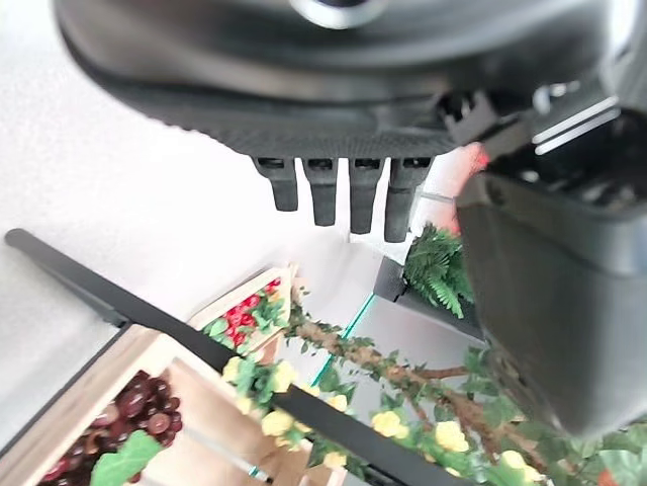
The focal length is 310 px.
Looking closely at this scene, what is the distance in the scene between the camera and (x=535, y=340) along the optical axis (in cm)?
7.0

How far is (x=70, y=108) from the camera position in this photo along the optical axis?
0.506 meters

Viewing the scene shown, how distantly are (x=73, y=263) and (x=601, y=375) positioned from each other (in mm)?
643

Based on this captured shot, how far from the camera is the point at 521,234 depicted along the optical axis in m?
0.061

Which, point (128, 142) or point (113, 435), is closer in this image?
point (113, 435)

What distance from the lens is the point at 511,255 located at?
2.60 inches

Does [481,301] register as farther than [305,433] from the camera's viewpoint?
No

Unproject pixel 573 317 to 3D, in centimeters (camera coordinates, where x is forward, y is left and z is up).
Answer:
(6.1, -4.6, -1.3)

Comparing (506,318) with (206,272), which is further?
(206,272)

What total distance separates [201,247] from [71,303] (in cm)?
31.6

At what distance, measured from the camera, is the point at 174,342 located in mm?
332

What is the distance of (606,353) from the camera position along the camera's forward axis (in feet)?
0.197

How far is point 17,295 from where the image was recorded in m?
0.516

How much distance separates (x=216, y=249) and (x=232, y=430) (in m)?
0.564

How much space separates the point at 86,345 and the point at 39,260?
24.4 cm

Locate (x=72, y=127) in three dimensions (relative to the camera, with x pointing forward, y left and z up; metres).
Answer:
(0.517, 0.448, 0.209)

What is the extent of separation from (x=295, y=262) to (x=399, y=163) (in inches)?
51.53

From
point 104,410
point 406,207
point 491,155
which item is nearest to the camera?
point 491,155

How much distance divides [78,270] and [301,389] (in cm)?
40.5

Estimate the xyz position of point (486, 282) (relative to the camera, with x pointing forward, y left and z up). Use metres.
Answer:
(0.076, -0.036, -0.007)

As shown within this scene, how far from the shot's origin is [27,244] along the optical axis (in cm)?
50.5

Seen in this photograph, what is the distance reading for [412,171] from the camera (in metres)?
0.117

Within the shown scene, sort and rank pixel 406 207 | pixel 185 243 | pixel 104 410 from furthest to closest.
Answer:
pixel 185 243 → pixel 104 410 → pixel 406 207
